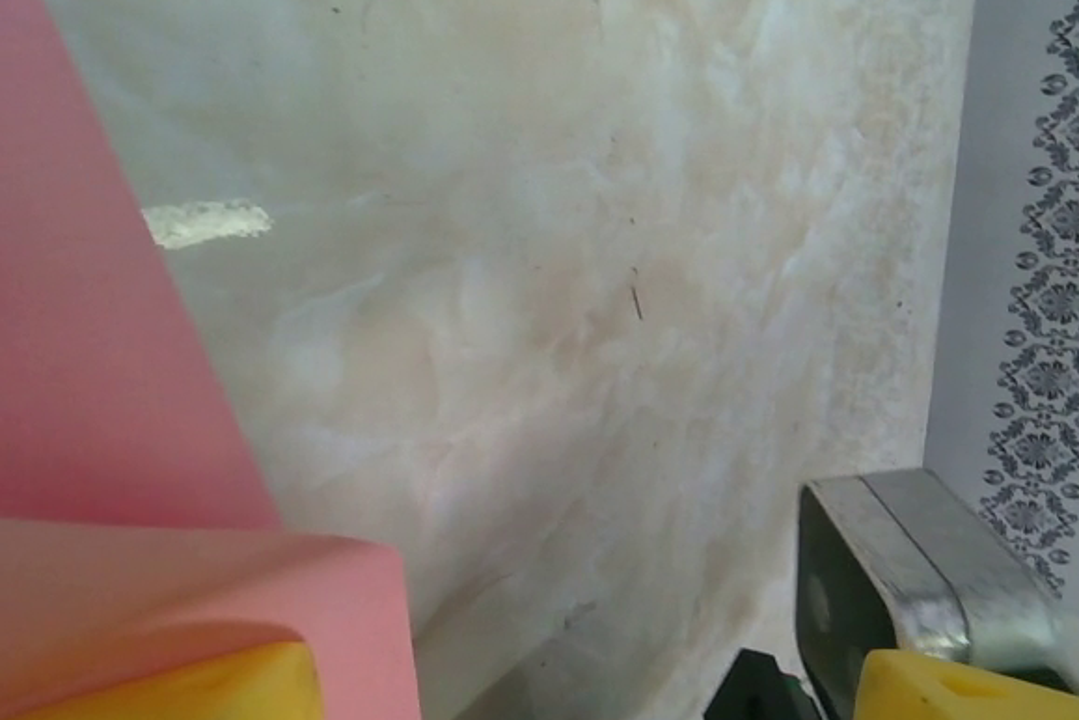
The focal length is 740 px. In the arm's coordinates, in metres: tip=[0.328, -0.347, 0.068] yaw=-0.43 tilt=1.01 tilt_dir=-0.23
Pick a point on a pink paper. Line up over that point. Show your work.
Pink paper: pixel (118, 426)
Going straight down, the gripper lands at: (334, 577)
Gap right in the image ~ -0.028 m
Gap up in the image ~ 0.033 m
Image right, in the arm's axes = (cos(yaw), sin(yaw)) = (cos(-0.43), sin(-0.43)) = (0.909, -0.417)
Image up, in the arm's axes = (-sin(yaw), cos(yaw)) = (0.417, 0.909)
Move = gap right * image right + gap up * image up = -0.028 * (0.909, -0.417) + 0.033 * (0.417, 0.909) = (-0.012, 0.042) m
New position = tip + move = (0.328, -0.347) + (-0.012, 0.042) = (0.316, -0.305) m
Length of the move = sqrt((-0.012)**2 + 0.042**2) = 0.044 m
Already lined up (within 0.02 m)? 0.044 >= 0.02, so no
